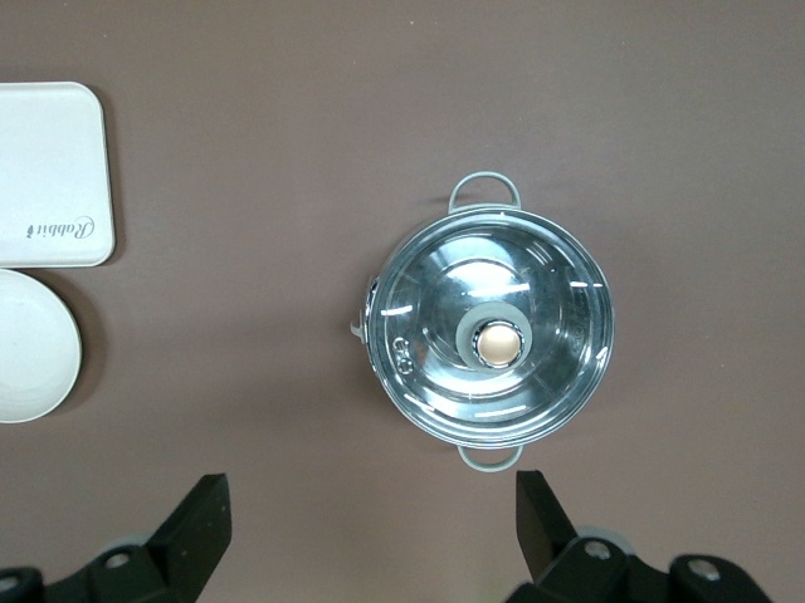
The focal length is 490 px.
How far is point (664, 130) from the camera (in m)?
0.570
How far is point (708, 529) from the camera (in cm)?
63.1
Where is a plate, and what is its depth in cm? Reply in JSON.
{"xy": [32, 346], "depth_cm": 63.0}
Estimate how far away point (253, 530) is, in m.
0.656
